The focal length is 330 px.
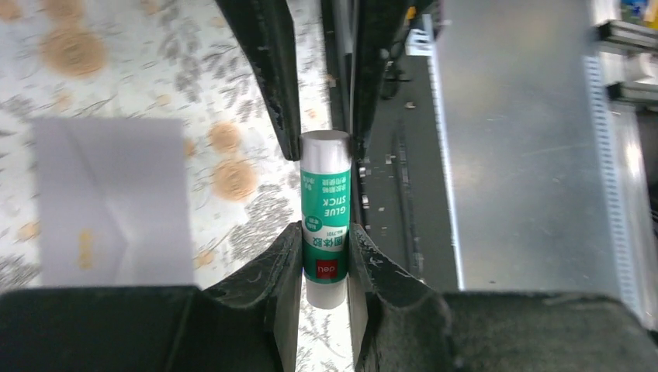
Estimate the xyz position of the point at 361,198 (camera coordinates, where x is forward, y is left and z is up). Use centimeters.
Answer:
(38.0, -3.5, -1.0)

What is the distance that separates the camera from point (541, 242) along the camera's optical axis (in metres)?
0.484

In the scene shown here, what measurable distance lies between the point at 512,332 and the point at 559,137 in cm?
61.0

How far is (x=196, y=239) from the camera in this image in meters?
0.308

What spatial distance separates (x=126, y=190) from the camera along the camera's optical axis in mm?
288

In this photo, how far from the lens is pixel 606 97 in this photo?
58.8 cm

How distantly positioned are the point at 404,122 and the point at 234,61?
20.7 cm

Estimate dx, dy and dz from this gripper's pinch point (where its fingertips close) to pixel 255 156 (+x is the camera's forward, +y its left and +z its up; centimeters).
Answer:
(18.8, 7.3, 5.2)

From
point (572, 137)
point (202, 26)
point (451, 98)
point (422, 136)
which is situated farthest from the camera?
point (572, 137)

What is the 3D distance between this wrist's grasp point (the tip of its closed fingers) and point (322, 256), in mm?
20

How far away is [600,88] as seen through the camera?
584 mm

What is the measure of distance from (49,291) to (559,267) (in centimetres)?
60.0

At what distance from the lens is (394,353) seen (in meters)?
0.056

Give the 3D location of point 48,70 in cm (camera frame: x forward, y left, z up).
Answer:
(27.6, 23.6, 9.9)

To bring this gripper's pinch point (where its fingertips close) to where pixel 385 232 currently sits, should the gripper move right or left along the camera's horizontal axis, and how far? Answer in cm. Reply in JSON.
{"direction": "right", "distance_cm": 6.5}

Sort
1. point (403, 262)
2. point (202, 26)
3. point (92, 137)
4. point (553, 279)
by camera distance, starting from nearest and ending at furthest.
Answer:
point (92, 137), point (202, 26), point (403, 262), point (553, 279)

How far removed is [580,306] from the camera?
0.032m

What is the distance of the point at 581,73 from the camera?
1.859 ft

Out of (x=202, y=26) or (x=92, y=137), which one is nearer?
(x=92, y=137)

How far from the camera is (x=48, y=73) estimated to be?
0.906 ft

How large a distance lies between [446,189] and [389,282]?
0.368 metres

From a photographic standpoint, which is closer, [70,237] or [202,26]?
[70,237]

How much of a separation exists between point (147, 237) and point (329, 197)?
23.6cm

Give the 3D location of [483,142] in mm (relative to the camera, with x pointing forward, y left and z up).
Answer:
(458, -210, 64)

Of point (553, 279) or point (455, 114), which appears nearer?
point (455, 114)

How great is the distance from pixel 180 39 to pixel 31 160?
164mm

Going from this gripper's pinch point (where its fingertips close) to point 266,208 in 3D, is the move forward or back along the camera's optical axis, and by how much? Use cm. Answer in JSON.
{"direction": "forward", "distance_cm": 18.7}
